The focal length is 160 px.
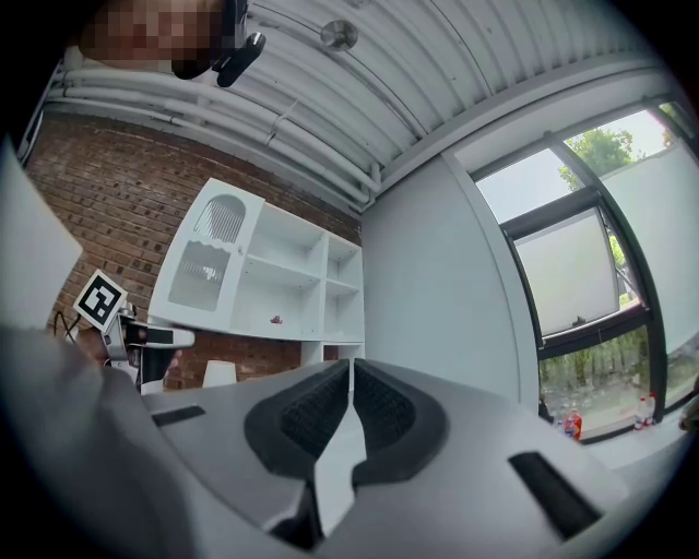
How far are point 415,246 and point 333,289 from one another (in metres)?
0.697

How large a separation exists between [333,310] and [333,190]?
1082mm

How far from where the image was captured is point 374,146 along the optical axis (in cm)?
138.3

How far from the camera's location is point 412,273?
45.71 inches

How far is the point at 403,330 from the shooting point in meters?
1.083

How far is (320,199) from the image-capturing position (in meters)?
1.536

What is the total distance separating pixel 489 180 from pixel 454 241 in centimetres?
89.4

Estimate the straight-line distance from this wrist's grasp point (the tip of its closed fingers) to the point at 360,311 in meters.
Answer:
0.916

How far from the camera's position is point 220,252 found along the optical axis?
55.7cm

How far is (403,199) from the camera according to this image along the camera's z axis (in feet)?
4.660

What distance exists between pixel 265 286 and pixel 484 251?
1293 mm

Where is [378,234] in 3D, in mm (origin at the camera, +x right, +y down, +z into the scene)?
(241, -424, 1545)

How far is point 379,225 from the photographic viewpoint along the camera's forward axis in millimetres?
1566

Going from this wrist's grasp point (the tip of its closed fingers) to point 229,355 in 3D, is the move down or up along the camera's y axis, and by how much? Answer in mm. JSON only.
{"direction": "down", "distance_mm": 352}

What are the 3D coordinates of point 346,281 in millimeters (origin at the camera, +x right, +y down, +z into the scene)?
(-47, 21, 1176)

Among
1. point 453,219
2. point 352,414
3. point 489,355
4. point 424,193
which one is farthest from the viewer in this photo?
point 424,193

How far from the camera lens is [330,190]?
140.9 centimetres

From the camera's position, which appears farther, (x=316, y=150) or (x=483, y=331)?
(x=316, y=150)

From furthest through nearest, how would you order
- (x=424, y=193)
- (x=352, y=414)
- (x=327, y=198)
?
(x=327, y=198) > (x=424, y=193) > (x=352, y=414)

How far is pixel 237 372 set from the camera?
69.4 centimetres

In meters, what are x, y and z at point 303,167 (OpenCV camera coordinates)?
(-0.428, -0.943, 1.219)

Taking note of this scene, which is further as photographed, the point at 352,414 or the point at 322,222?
the point at 322,222

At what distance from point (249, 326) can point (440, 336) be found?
1.072 m

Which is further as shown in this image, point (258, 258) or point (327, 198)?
point (327, 198)

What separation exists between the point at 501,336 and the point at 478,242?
1.825 ft

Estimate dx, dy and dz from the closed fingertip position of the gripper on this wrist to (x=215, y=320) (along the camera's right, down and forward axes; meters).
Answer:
(-0.483, 0.098, 0.371)

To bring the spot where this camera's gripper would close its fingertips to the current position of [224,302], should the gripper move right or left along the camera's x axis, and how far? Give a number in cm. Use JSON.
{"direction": "left", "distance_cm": 47.0}
